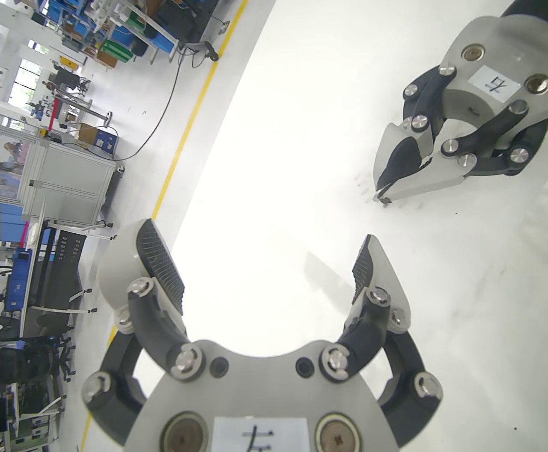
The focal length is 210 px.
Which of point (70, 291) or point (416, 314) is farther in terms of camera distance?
point (70, 291)

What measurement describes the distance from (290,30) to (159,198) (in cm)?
198.2

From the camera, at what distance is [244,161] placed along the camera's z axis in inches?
13.58

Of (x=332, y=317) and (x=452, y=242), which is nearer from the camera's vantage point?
(x=452, y=242)

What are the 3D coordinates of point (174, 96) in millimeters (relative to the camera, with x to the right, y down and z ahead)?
(-989, -1395, 2135)

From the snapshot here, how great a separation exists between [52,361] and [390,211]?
491.3 centimetres

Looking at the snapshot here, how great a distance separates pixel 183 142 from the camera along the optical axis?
1872 millimetres

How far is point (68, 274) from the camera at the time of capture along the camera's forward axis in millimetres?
2353

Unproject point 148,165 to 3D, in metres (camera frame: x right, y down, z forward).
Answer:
(-1.314, -0.675, 2.235)

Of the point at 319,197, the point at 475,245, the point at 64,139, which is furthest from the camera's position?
the point at 64,139

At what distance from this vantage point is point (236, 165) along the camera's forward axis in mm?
354

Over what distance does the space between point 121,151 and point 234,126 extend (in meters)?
3.37

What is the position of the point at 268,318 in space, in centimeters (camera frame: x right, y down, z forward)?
(0.2, 12.6, 27.9)

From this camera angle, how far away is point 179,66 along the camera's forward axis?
220.8cm

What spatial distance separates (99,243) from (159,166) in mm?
1686

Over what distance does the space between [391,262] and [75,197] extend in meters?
3.33

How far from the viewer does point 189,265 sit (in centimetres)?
38.6

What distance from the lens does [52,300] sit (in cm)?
232.8

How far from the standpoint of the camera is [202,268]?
366mm

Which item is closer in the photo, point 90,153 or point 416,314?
point 416,314

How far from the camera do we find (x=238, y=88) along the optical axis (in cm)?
38.3

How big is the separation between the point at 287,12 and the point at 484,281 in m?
0.49

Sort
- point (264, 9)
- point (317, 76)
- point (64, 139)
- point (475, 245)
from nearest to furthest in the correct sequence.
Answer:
point (475, 245) → point (317, 76) → point (264, 9) → point (64, 139)
